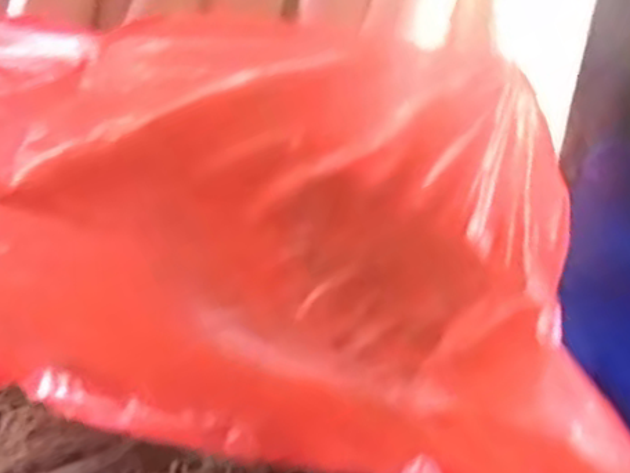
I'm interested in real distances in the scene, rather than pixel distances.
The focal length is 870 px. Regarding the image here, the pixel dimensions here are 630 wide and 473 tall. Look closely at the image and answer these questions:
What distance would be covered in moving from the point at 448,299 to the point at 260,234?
57 millimetres

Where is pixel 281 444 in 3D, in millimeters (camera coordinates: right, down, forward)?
(-13, 84, 351)

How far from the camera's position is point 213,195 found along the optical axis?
0.851 ft

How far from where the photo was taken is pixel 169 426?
0.37 metres

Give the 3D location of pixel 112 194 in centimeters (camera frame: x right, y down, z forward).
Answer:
(-5.9, -1.2, 26.7)

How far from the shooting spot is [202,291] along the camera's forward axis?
265mm

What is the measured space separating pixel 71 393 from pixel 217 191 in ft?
0.55

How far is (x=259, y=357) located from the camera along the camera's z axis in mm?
269

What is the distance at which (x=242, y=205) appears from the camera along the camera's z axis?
258 millimetres

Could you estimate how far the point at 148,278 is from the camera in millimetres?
271

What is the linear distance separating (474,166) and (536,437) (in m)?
0.09

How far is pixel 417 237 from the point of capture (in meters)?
0.25

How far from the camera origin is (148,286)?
0.27 meters

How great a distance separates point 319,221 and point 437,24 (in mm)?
77

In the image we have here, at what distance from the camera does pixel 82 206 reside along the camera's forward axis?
0.882 ft

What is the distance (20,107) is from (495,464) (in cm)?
18.0

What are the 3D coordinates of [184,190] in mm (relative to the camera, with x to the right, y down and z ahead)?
(-37, -13, 262)

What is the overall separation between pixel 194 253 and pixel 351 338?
0.172ft
